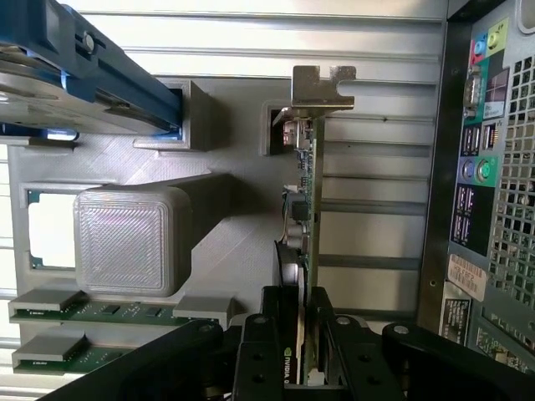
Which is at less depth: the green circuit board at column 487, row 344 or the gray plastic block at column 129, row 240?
The gray plastic block.
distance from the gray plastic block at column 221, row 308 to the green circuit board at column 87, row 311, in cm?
9.3 centimetres.
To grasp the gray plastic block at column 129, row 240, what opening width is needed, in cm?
2.9 centimetres.
